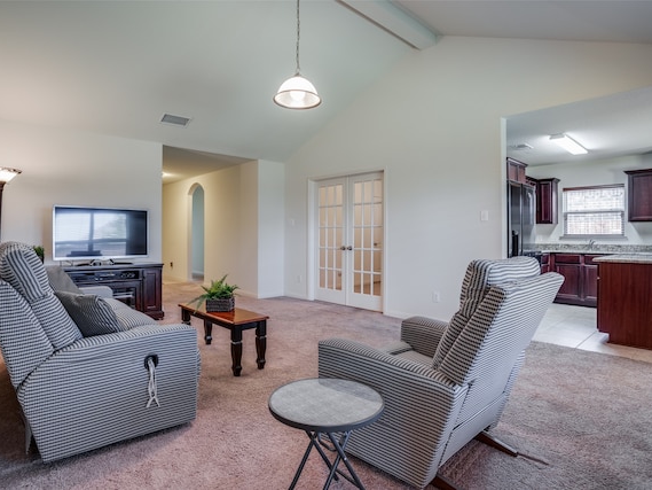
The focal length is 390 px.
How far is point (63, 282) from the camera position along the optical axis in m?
2.87

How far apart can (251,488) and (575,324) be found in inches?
180

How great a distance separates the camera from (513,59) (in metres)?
3.98

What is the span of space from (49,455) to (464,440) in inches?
73.1

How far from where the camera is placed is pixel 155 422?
6.56 feet

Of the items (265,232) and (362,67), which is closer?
(362,67)

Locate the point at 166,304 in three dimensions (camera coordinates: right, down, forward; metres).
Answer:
(-2.37, 0.89, 5.78)

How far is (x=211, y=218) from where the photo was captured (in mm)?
7722

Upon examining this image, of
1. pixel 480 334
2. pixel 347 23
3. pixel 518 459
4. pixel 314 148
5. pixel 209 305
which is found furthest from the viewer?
pixel 314 148

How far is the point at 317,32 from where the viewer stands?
4.16 m

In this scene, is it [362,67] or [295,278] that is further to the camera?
[295,278]

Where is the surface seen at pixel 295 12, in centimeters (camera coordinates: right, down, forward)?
(-31, -229, 385)

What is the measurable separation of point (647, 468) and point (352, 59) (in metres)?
4.50

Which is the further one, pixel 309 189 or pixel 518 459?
pixel 309 189

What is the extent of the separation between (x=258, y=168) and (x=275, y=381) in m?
4.33

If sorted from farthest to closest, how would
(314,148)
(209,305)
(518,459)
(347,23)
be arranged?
(314,148), (347,23), (209,305), (518,459)

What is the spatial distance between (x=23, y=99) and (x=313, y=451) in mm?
4504

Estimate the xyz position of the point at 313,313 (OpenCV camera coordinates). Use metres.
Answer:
(-0.17, 0.91, 5.17)

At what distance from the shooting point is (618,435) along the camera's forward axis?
212 cm

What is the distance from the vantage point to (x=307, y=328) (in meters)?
4.36

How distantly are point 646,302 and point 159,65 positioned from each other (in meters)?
5.34

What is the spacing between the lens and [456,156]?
4471 millimetres

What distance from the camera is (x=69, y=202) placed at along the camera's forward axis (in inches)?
185
